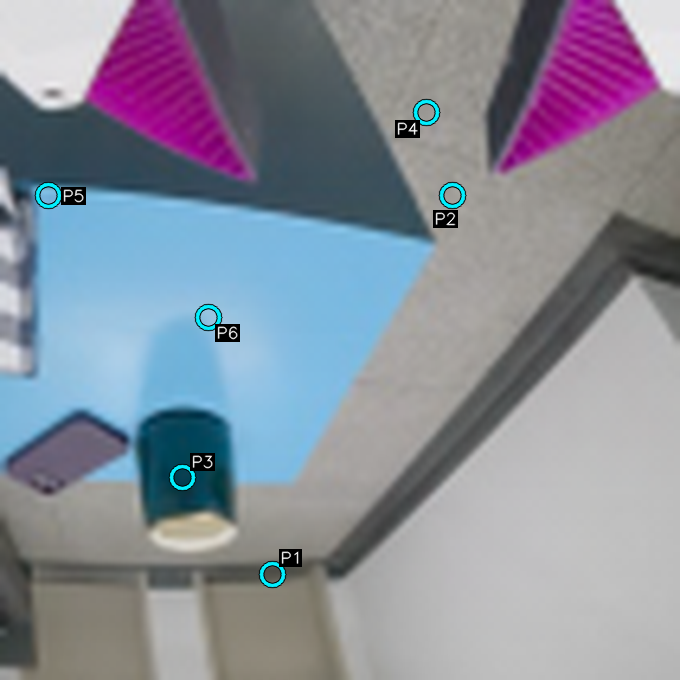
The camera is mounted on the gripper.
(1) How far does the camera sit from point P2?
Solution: ~1.56 m
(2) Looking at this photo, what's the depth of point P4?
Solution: ~1.33 m
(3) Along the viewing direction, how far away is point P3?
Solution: ~0.51 m
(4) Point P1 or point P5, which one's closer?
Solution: Point P5
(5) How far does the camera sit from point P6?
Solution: ~0.47 m
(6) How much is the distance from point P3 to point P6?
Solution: ~0.16 m
